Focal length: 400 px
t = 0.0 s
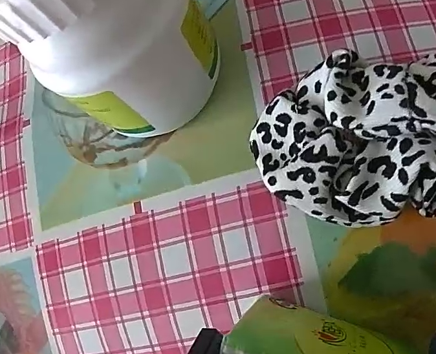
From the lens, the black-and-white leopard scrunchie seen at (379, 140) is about one hundred eighteen millimetres away.
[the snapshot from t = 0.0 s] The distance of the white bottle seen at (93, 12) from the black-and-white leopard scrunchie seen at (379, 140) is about ninety-two millimetres.
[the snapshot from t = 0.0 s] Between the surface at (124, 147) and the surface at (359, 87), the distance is one hundred two millimetres.
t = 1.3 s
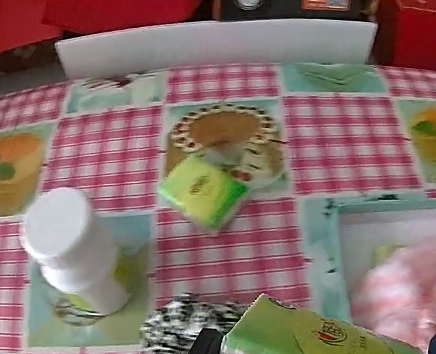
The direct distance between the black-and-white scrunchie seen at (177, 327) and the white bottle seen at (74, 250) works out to eighty-five millimetres.
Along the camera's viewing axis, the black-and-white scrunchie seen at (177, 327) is two hundred forty-six millimetres out.
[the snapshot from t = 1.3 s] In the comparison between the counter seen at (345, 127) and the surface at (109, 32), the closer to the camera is the counter seen at (345, 127).
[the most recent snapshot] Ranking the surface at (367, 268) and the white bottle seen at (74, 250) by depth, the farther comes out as the surface at (367, 268).
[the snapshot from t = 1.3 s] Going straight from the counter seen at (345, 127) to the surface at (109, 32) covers three hundred seven millimetres.
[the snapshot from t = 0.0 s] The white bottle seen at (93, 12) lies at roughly eighty-nine millimetres from the camera.
